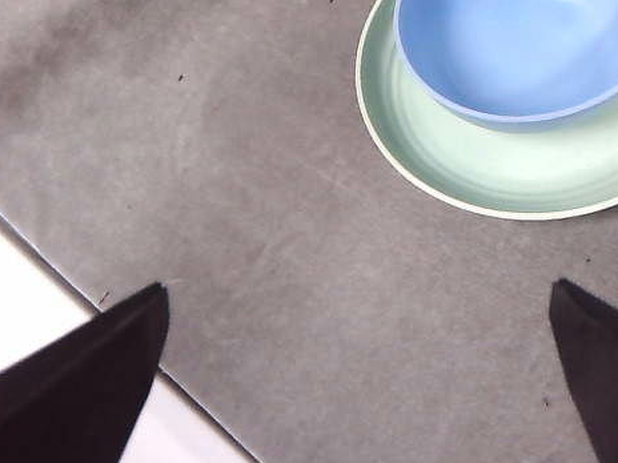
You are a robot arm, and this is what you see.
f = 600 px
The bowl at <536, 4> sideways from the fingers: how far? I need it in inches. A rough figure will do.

4 inches to the right.

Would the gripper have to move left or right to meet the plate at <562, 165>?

Right.

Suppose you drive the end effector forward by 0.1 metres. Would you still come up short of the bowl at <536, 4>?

Yes.

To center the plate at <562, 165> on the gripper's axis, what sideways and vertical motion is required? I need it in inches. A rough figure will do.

4 inches to the right / 2 inches down.

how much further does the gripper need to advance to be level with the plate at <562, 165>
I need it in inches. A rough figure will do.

8 inches.

